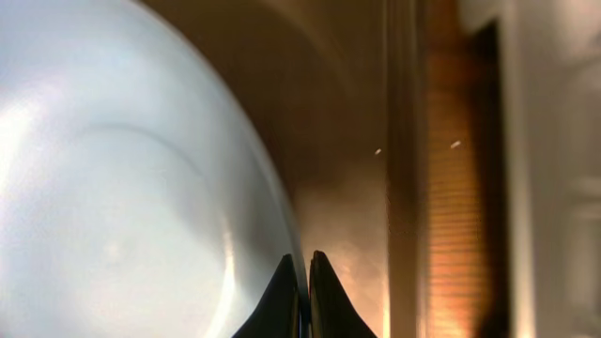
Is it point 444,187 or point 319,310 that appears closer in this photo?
point 319,310

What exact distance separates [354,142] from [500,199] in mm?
76

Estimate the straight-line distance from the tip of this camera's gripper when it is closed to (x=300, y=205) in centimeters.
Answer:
5.8

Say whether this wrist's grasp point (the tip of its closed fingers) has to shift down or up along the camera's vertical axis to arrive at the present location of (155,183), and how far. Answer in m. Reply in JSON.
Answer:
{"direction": "up", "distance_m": 0.028}

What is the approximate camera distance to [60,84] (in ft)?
0.413

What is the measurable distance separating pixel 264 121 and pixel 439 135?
0.284ft

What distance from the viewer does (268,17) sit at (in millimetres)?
153

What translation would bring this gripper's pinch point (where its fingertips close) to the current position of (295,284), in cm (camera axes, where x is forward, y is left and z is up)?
(-2.1, 0.0, 0.7)

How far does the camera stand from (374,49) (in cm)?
15.0

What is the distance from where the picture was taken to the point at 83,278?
135mm

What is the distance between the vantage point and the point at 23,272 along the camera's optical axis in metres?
0.134

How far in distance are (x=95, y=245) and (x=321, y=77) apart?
0.130 meters

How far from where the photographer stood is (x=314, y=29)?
15.2 cm

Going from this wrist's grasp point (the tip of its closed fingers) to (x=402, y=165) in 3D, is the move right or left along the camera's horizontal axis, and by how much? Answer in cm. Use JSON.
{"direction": "right", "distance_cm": 5.1}

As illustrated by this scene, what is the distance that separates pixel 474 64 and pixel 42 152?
0.204 meters

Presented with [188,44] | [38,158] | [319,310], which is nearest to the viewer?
[319,310]

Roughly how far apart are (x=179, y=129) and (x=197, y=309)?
0.080 m

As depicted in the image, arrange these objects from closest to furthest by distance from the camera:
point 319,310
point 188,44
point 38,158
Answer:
1. point 319,310
2. point 38,158
3. point 188,44

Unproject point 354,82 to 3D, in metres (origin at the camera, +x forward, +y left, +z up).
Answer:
(0.150, -0.028, 0.042)

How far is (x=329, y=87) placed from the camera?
15.1 cm

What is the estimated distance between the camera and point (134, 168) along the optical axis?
13.4 centimetres

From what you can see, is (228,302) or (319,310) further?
(228,302)

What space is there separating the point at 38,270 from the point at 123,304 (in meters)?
0.041

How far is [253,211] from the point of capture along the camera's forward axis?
0.137 metres

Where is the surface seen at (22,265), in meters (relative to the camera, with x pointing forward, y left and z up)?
(0.134, 0.122, -0.043)

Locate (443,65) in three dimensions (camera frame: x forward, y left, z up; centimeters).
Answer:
(14.9, -7.2, 5.0)

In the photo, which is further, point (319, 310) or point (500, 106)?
point (500, 106)
